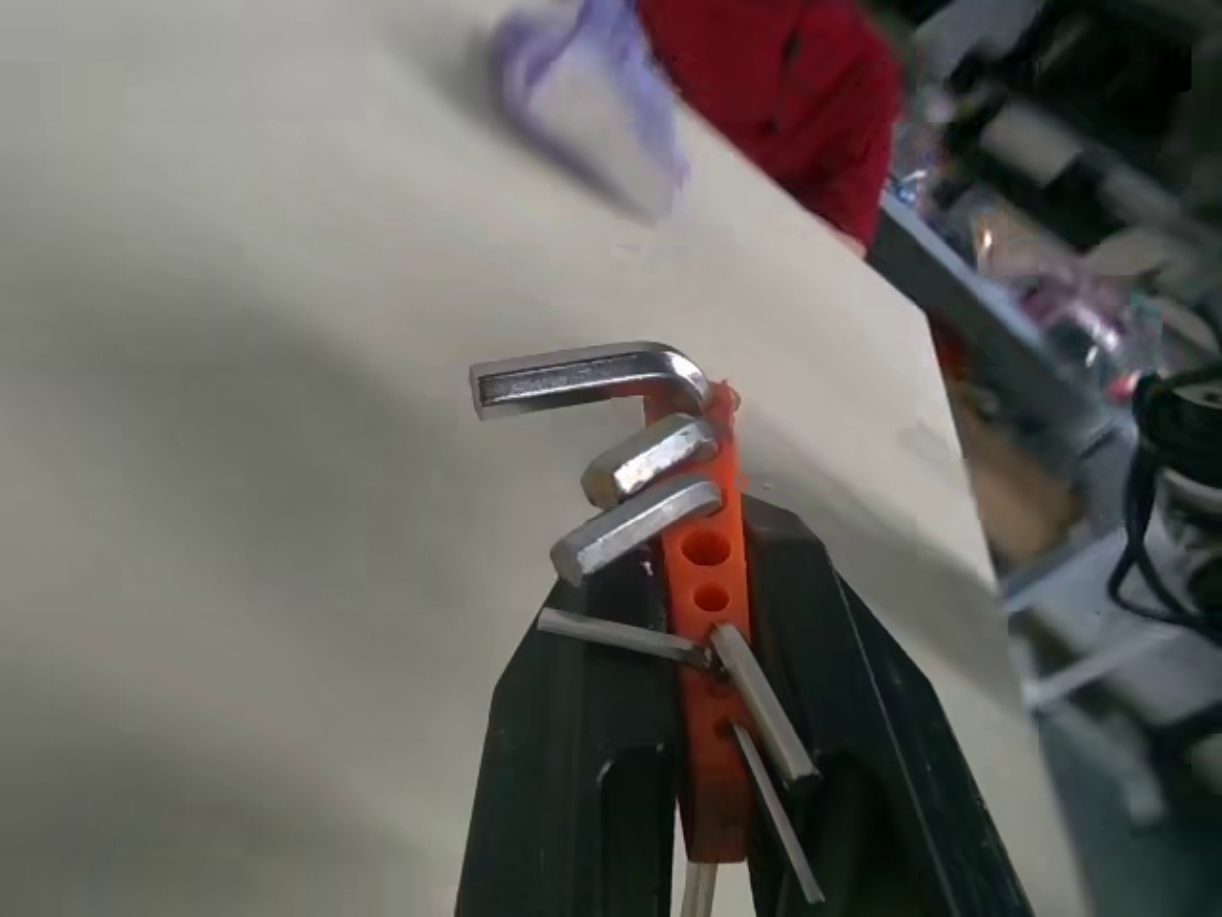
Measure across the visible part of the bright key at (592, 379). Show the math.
Actual size ≈ 2.5 cm
Edges: (470, 383), (705, 376)
Size in the image = √((705 - 470)² + (383 - 376)²) = 235 px
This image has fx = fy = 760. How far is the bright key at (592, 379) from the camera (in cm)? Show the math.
Distance from the camera = focal length × actual size / size in the image = 760 × 2.5 / 235 = 8.1 cm
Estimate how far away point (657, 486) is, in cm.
7.4
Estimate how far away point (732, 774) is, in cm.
6.4
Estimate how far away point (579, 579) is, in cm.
7.1
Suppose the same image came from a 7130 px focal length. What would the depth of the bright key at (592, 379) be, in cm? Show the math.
Distance from the camera = focal length × actual size / size in the image = 7130 × 2.5 / 235 = 75.9 cm
